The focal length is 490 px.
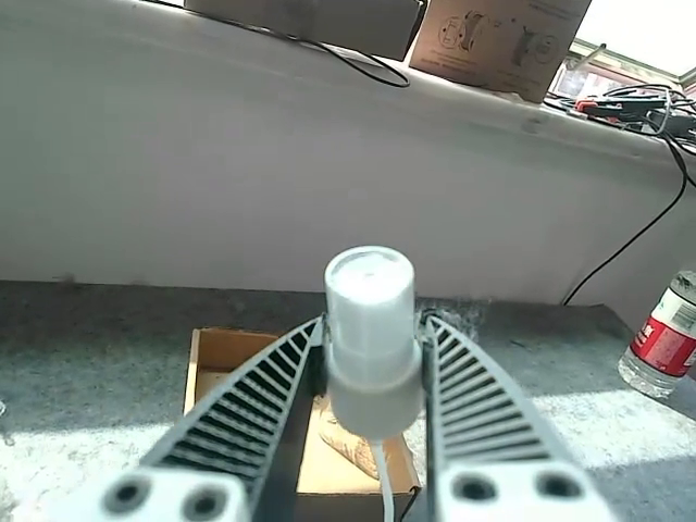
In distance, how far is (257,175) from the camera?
483 mm

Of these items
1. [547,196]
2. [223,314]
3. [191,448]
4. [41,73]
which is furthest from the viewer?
[547,196]

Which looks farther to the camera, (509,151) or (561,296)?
(561,296)

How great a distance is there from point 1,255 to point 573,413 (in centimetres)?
57.3

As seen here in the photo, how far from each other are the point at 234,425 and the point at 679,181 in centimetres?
76.7

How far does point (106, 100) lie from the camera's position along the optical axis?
406 mm

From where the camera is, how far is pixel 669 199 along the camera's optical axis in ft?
2.266

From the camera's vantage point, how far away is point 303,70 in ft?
1.385

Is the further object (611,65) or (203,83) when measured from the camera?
(611,65)

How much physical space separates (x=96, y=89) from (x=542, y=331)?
1.886 feet

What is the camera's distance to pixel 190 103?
1.403 ft

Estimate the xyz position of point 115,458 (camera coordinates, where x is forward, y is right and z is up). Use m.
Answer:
(0.328, -0.154, -0.131)

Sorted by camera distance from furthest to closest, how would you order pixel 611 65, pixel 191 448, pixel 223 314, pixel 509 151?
1. pixel 611 65
2. pixel 509 151
3. pixel 223 314
4. pixel 191 448

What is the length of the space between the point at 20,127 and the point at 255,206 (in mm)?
205

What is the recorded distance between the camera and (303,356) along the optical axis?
122 mm

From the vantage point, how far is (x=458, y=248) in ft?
2.028

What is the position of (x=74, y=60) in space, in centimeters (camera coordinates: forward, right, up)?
(38.3, -21.3, 15.6)

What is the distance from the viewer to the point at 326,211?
53.1 cm

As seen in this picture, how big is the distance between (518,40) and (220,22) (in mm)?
339

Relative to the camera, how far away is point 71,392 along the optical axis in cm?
36.6

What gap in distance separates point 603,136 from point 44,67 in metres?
0.556

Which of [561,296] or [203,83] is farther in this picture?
[561,296]

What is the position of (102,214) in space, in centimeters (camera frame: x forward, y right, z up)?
(45.6, -22.7, 4.3)
